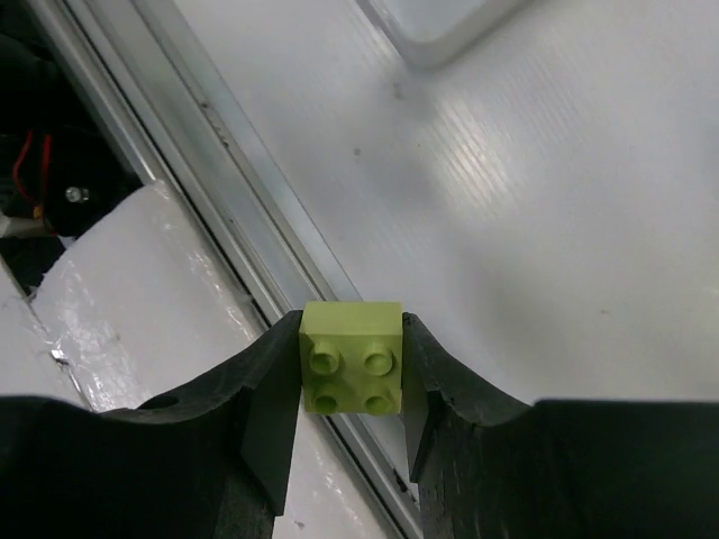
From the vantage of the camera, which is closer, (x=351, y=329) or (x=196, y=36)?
(x=351, y=329)

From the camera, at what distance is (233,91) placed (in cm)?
27.0

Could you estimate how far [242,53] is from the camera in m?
0.27

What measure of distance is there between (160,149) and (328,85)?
0.416 feet

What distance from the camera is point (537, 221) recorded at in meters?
0.24

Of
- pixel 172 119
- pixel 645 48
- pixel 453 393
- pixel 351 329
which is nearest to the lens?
pixel 453 393

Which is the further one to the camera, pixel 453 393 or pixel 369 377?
pixel 369 377

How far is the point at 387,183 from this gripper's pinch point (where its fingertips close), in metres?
0.12

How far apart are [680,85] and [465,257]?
13.6 centimetres

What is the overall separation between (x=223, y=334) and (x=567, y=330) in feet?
0.67

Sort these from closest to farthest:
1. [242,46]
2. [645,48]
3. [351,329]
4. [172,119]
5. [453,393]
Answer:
1. [453,393]
2. [351,329]
3. [645,48]
4. [242,46]
5. [172,119]

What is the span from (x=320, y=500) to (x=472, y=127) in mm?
241

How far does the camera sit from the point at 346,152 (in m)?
0.26

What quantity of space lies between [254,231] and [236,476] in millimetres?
223

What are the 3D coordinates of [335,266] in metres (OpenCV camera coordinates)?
(-0.021, 0.000, 0.267)

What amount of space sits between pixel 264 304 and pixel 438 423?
237 millimetres

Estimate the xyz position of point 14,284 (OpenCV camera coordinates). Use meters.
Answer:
(-0.262, 0.014, 0.321)

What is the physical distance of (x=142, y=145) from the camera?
0.29m

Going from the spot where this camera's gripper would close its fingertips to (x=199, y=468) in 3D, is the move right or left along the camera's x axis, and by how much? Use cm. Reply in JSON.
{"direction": "left", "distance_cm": 1.7}

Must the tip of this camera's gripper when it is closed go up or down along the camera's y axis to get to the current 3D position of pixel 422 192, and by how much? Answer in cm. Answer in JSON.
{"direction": "up", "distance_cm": 6.1}

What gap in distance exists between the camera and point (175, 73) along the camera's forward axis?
0.28 m

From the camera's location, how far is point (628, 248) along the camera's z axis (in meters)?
0.23

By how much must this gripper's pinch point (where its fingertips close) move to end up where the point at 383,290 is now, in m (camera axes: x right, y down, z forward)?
(0.014, -0.005, 0.111)

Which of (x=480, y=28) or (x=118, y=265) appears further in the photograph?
(x=118, y=265)

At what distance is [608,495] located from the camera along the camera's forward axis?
29 millimetres

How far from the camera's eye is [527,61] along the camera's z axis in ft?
0.76

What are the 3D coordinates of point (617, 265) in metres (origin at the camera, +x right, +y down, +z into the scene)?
(0.130, 0.000, 0.230)
